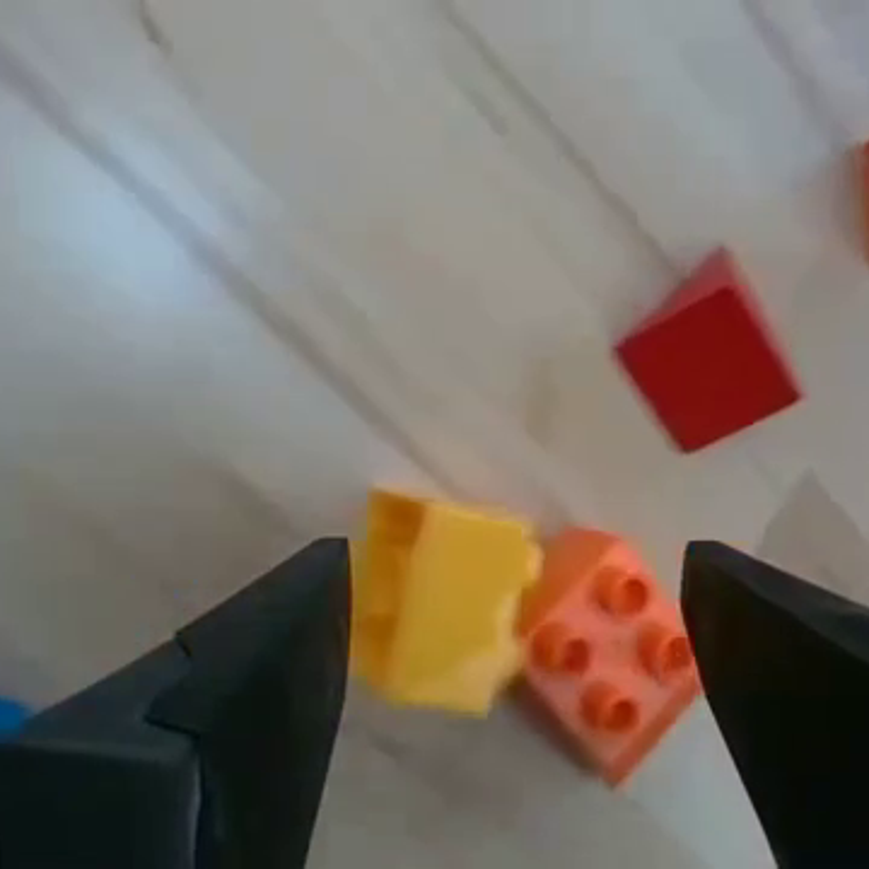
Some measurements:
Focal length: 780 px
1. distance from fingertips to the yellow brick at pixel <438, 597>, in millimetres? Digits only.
20
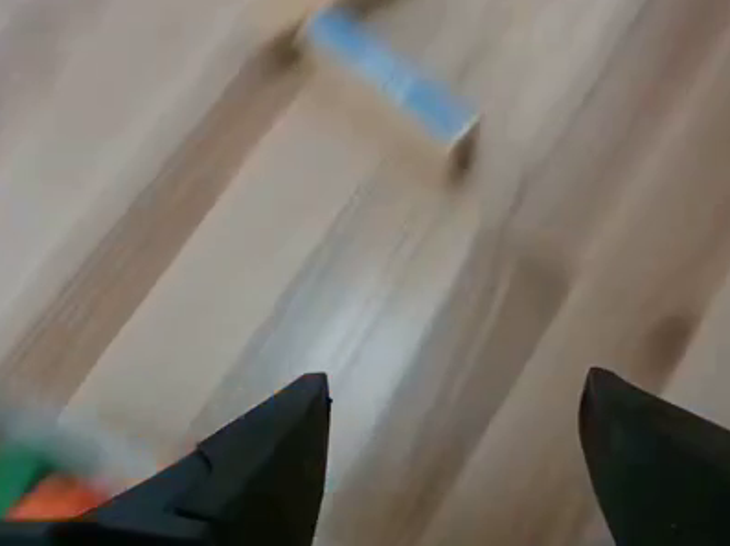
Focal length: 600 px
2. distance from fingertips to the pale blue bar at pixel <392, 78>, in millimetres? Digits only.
139
